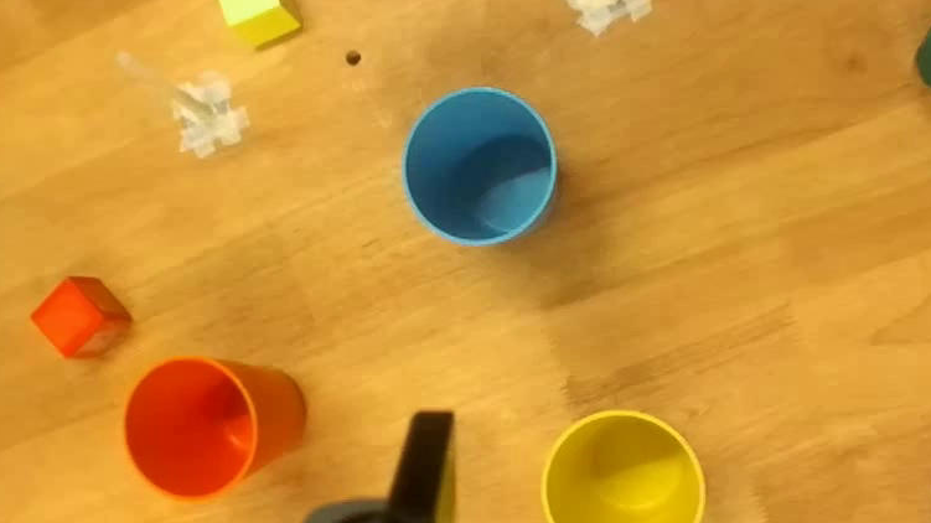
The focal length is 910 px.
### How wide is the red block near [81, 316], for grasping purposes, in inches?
About 1.8 inches.

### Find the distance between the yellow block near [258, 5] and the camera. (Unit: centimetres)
Its depth is about 51.9 centimetres.

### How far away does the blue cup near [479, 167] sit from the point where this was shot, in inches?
Roughly 20.6 inches.

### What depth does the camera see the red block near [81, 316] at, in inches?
About 21.4 inches.

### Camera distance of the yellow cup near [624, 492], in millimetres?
Looks like 517 millimetres.

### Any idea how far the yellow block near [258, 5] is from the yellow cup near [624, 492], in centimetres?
About 34.7 centimetres, straight-line.

